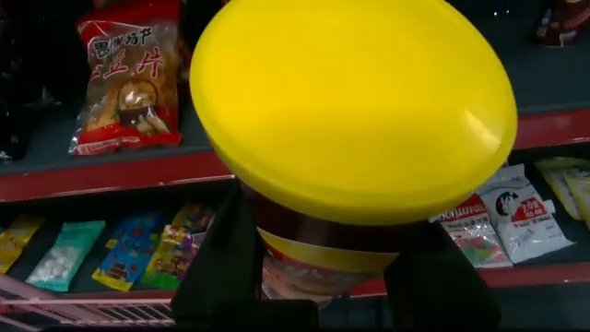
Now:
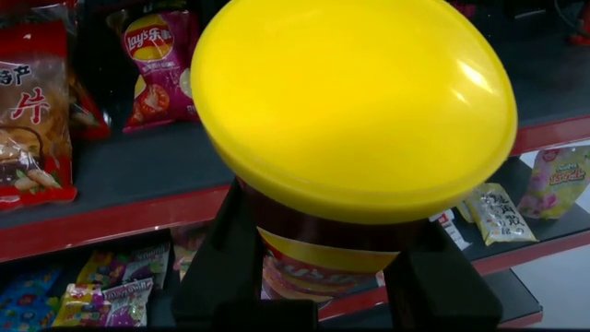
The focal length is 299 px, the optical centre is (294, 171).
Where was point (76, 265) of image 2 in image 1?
[172, 211]
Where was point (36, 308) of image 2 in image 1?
[142, 240]
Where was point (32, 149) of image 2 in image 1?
[151, 99]
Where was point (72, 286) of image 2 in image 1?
[168, 227]
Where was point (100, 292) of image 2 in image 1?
[190, 236]
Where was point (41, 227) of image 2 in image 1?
[155, 163]
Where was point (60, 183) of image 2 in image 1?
[169, 128]
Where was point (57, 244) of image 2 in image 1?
[165, 180]
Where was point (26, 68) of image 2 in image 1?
[148, 30]
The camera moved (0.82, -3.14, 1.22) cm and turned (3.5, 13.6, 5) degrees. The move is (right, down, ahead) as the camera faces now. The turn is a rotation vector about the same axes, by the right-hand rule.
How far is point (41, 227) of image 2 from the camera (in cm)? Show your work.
In image 1: (155, 163)
Lens distortion: small
With the camera's turn undone = (155, 163) rotated by (-3.5, -13.6, -5) degrees = (56, 199)
Parallax in y = 199 − 227 = -28 px
Pixels from centre = 199 − 171 = 28 px
Depth = (focal length × move down − pixels from centre × move ahead) / parallax = (299 × (-3.14) − 28 × 1.22) / (-28) = (-938.86 − 34.16) / (-28) = -973.02 / (-28) = 34.8 cm
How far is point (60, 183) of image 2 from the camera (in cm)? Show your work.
In image 1: (169, 128)
Lens distortion: small
With the camera's turn undone = (169, 128) rotated by (-3.5, -13.6, -5) degrees = (73, 158)
Parallax in y = 158 − 183 = -25 px
Pixels from centre = 158 − 171 = -13 px
Depth = (focal length × move down − pixels from centre × move ahead) / parallax = (299 × (-3.14) − (-13) × 1.22) / (-25) = (-938.86 − (-15.86)) / (-25) = -923 / (-25) = 36.9 cm
